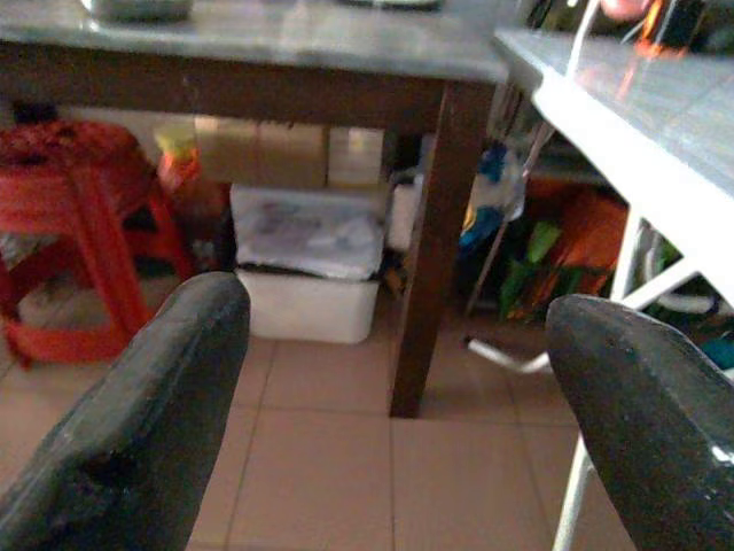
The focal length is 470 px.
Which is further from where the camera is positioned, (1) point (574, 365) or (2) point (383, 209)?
(2) point (383, 209)

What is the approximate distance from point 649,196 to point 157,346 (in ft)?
1.150

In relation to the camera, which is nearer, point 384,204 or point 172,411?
point 172,411

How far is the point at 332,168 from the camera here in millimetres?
1153

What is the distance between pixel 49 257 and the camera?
3.663 ft

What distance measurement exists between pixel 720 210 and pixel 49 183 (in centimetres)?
93.2

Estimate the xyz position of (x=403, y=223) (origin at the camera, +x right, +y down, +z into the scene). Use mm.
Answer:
(80, -119, 1096)

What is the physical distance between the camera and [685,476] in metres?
0.062

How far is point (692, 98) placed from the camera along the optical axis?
0.469m

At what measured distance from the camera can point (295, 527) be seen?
2.647 feet

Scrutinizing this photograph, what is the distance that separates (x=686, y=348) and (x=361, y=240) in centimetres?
96.0

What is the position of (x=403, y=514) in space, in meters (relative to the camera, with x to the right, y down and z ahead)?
(0.061, 0.439, 0.835)

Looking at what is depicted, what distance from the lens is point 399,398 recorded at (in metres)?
0.946

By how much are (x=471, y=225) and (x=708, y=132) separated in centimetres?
55.4

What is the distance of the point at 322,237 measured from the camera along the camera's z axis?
3.372 feet

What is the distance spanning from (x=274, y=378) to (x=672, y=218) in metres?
0.912

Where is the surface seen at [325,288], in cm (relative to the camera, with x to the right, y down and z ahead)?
(-9.9, 3.4, 102.9)

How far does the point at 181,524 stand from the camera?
0.227ft

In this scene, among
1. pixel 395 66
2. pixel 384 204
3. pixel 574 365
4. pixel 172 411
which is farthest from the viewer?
pixel 384 204

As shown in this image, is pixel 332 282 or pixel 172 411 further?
pixel 332 282

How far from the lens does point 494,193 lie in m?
0.936

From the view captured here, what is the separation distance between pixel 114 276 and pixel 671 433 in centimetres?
98.7

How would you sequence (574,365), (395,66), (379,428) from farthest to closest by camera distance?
1. (379,428)
2. (395,66)
3. (574,365)
